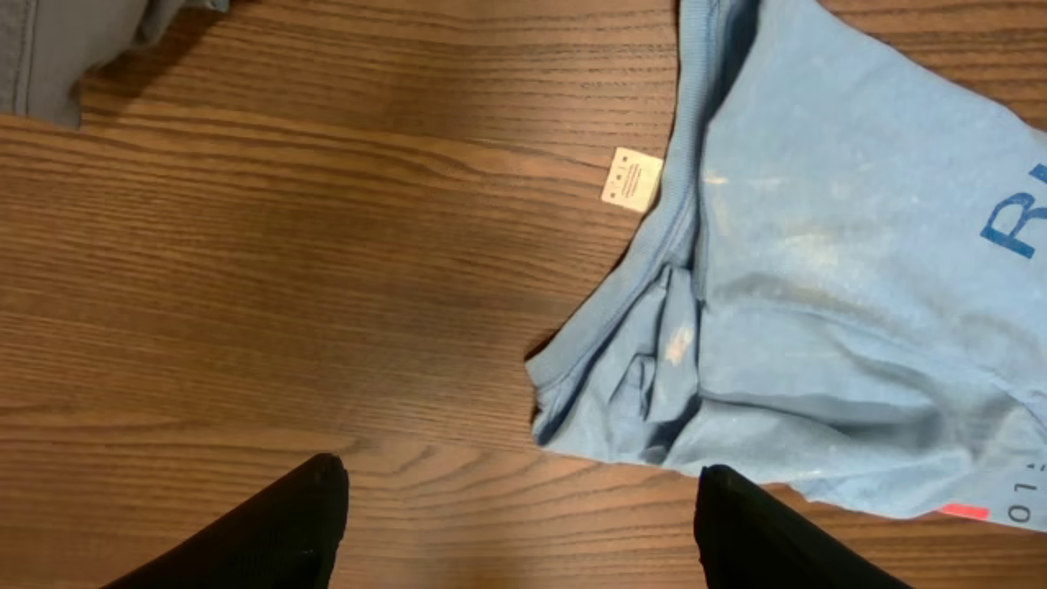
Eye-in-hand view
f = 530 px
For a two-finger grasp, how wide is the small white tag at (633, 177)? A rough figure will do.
~2 centimeters
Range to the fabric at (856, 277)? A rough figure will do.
~27 centimeters
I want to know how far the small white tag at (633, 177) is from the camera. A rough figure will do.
~25 centimeters
